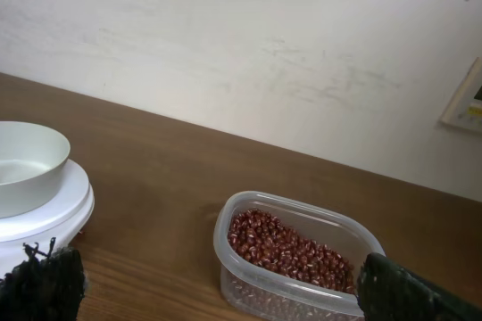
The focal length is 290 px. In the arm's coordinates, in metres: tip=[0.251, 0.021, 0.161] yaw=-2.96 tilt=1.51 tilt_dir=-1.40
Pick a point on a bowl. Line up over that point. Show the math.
Bowl: pixel (4, 156)
Where the gripper would land: below the picture
Offset right in the picture: about -0.224 m
Offset up in the picture: about 0.212 m
Picture right, in the arm's axes = (cos(yaw), sin(yaw)) = (cos(-2.96), sin(-2.96)) = (-0.984, -0.181)
Picture up, in the arm's axes = (-sin(yaw), cos(yaw)) = (0.181, -0.984)
Move = offset right * picture right + offset up * picture up = -0.224 * (-0.984, -0.181) + 0.212 * (0.181, -0.984) = (0.259, -0.168) m
Target = tip + move = (0.251, 0.021) + (0.259, -0.168) = (0.510, -0.147) m
Length of the move = sqrt(0.259^2 + (-0.168)^2) = 0.309 m
Lined up to begin with (within 0.02 m)? 0.309 >= 0.02, so no
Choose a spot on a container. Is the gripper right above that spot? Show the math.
Container: pixel (274, 297)
Where the gripper would land: below the picture
Offset right in the picture: about 0.069 m
Offset up in the picture: about 0.092 m
Picture right, in the arm's axes = (cos(yaw), sin(yaw)) = (cos(-2.96), sin(-2.96)) = (-0.984, -0.181)
Picture up, in the arm's axes = (-sin(yaw), cos(yaw)) = (0.181, -0.984)
Move = offset right * picture right + offset up * picture up = 0.069 * (-0.984, -0.181) + 0.092 * (0.181, -0.984) = (-0.051, -0.103) m
Target = tip + move = (0.251, 0.021) + (-0.051, -0.103) = (0.200, -0.082) m
Length of the move = sqrt((-0.051)^2 + (-0.103)^2) = 0.115 m
Lined up (within 0.02 m)? 0.115 >= 0.02, so no
